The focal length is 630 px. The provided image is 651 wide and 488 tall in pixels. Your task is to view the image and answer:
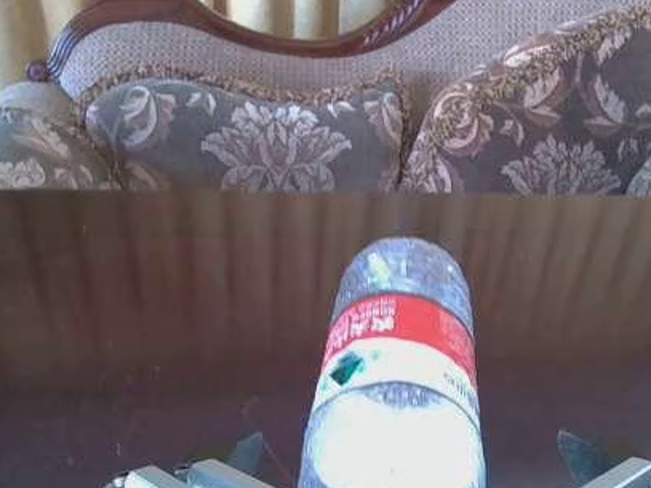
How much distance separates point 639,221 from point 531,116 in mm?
1006

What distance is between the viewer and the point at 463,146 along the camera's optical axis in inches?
55.75

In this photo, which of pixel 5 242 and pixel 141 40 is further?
pixel 141 40

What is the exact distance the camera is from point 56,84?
1530 mm

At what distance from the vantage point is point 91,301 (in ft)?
1.185

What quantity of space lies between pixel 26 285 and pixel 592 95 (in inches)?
53.70

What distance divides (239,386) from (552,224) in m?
0.283

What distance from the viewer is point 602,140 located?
144.7cm

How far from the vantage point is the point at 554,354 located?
12.94 inches

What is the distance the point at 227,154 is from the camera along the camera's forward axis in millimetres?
1377

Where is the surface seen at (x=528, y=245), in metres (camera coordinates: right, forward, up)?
(0.144, 0.439, -0.001)

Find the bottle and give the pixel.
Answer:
(394, 370)

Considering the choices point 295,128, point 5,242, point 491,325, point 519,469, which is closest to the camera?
point 519,469

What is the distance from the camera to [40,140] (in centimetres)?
125.1

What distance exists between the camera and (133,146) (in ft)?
4.375

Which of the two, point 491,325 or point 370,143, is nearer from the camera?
point 491,325

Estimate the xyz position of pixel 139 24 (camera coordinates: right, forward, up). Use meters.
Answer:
(-0.414, 1.500, 0.490)

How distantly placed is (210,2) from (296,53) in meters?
0.607
